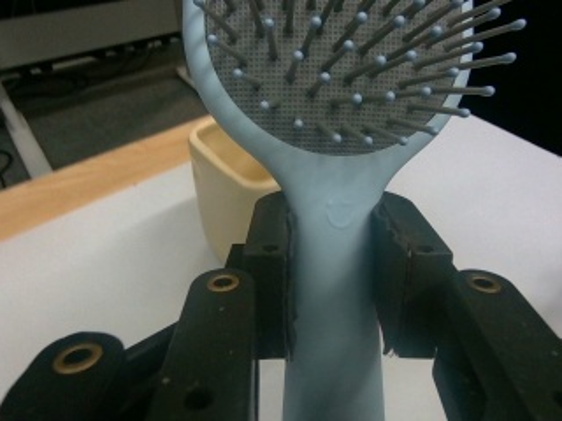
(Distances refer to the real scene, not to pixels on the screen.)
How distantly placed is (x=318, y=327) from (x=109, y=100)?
1910 mm

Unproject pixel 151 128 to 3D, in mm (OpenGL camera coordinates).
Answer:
(-534, 338, -1601)

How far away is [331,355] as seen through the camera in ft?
0.289

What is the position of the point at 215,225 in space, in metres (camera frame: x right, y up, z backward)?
(-0.047, -0.011, -0.277)

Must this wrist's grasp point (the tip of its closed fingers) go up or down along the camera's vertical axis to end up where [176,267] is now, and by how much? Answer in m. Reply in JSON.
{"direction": "down", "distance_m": 0.039}

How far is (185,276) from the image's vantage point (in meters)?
0.308

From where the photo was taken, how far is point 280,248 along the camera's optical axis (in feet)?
0.244

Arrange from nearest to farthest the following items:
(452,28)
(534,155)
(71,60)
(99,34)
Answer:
(452,28), (534,155), (99,34), (71,60)

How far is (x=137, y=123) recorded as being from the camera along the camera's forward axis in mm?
1625

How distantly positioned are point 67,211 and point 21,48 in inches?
54.93

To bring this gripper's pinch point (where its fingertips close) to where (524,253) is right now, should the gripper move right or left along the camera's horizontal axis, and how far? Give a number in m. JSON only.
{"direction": "right", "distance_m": 0.204}

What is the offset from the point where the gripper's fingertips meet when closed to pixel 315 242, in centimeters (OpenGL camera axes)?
(-0.6, 0.0, 2.5)

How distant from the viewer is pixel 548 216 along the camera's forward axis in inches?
14.32

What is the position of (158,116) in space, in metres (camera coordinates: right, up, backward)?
(-0.525, 0.405, -1.663)

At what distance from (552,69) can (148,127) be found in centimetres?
145.0

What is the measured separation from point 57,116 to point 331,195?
1.880m

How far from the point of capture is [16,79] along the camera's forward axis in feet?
5.980

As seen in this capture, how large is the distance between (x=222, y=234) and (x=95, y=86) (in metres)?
1.862

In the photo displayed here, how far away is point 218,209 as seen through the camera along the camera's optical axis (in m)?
0.259

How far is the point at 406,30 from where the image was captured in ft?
0.267

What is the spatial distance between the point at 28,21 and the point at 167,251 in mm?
1502

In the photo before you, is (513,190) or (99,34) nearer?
(513,190)

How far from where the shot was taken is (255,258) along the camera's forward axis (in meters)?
0.073

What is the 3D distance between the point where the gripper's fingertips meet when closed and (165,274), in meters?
0.227

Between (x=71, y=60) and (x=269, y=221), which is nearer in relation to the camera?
(x=269, y=221)

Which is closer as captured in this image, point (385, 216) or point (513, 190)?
point (385, 216)

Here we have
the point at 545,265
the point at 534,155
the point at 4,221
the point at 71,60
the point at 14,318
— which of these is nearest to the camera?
the point at 14,318
